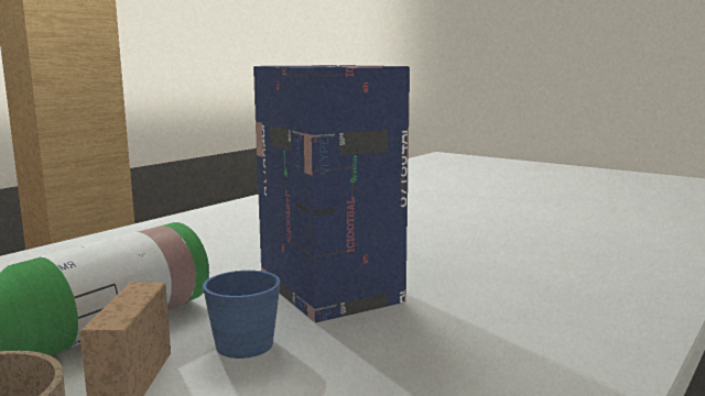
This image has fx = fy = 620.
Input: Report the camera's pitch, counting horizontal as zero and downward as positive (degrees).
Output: 13 deg
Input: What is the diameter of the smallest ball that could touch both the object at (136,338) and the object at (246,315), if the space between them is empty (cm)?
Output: 2.5 cm
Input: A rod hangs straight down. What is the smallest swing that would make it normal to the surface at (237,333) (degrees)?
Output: 82 deg
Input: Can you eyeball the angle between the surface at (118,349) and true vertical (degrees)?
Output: 0 deg
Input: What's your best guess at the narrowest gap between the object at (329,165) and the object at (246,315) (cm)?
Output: 3.5 cm
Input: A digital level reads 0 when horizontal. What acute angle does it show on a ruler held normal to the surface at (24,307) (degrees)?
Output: 25 deg
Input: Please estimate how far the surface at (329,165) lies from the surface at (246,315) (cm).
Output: 12.8 cm
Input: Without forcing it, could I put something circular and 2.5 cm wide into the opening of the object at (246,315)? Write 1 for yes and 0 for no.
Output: 1
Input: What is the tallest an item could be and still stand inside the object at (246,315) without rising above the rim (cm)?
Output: 4.5 cm
